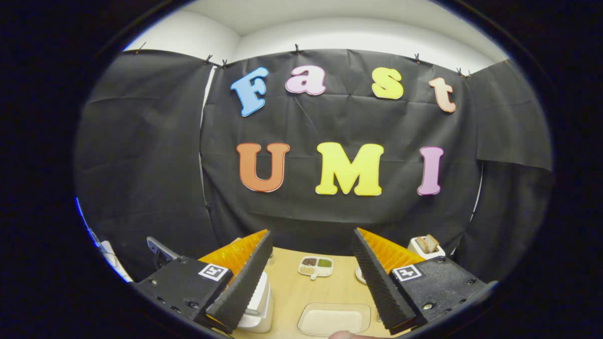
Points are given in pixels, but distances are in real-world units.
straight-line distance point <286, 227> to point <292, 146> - 0.550 meters.
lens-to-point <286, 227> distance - 0.924 meters.
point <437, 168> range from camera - 0.698 meters.
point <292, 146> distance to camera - 0.900 meters.
